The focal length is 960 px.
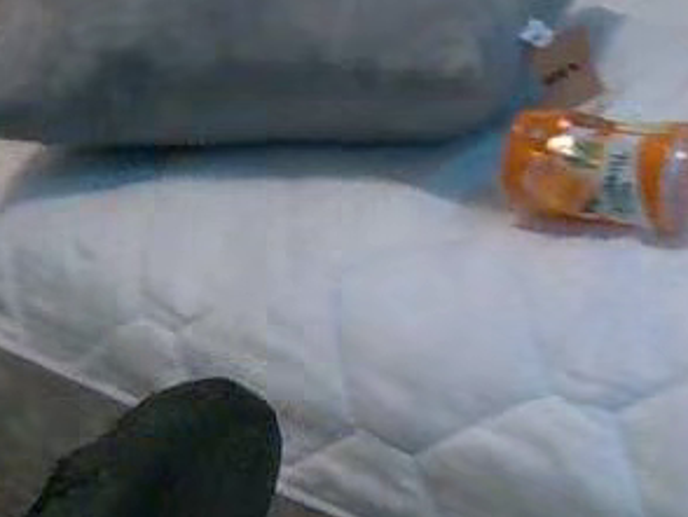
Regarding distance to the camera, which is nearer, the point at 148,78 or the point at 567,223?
the point at 567,223

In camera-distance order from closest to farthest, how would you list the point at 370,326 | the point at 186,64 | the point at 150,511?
the point at 150,511
the point at 370,326
the point at 186,64

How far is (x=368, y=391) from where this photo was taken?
0.501 meters

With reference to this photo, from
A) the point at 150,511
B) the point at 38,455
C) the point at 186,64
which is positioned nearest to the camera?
the point at 150,511

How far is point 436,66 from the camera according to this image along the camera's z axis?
1.741ft

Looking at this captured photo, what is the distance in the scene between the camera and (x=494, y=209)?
0.549 m

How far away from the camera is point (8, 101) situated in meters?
0.697

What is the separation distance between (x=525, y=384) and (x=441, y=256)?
0.347 ft

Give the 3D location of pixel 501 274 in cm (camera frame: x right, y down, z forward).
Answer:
(8.4, 0.9, 50.2)

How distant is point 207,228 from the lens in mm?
632

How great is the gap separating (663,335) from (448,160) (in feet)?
0.701

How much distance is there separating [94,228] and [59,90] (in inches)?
3.62

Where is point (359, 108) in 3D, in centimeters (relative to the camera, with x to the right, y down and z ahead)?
(1.1, -8.7, 58.5)

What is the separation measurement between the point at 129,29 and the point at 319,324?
0.235 metres

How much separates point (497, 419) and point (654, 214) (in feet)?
0.426

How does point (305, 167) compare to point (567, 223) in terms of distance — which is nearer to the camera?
point (567, 223)

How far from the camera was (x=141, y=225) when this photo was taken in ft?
2.168

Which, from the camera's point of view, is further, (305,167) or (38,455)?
(38,455)

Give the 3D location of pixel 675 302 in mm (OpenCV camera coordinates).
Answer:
(160, 21, 443)

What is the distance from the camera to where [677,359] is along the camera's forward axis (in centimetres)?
42.2

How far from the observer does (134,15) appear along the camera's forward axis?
63.6 cm

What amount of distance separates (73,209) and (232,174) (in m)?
0.121

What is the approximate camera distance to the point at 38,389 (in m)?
0.713
